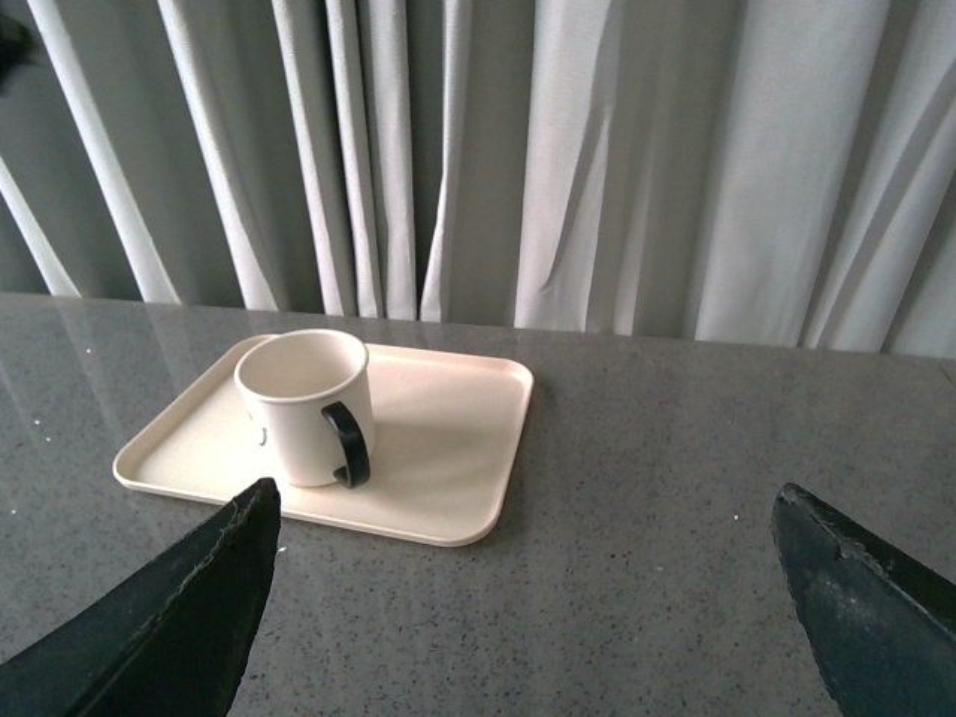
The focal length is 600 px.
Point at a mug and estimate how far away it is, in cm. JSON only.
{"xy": [303, 380], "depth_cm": 46.1}
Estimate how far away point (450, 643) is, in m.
0.337
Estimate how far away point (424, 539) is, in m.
0.396
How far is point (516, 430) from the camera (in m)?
0.499
